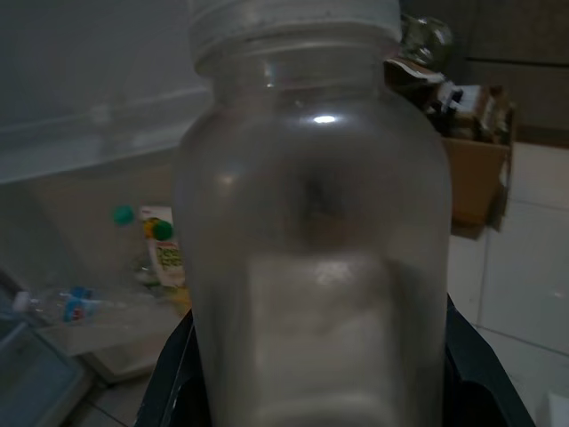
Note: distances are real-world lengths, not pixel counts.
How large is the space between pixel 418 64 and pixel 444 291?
113.9 cm

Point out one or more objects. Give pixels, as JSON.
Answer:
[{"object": "bottle", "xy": [316, 239]}]

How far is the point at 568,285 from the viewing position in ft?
3.02

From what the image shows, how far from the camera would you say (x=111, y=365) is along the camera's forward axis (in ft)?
2.76

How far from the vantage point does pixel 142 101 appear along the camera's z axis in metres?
0.41

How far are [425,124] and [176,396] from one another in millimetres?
68

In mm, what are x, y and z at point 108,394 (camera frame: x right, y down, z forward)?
(-428, 452, 871)

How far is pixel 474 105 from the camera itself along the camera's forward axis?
956 millimetres

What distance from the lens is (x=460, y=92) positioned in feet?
3.05

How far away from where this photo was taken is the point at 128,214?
0.51m

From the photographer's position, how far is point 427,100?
0.98 meters

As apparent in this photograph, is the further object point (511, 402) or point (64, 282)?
point (64, 282)

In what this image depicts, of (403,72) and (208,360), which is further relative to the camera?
(403,72)

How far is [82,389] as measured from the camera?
85.7 cm

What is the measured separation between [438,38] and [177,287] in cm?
103.5

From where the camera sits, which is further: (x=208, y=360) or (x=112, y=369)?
(x=112, y=369)

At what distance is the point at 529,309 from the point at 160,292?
87.6cm

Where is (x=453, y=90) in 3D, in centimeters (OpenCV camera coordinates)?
(44.4, -31.1, 94.1)
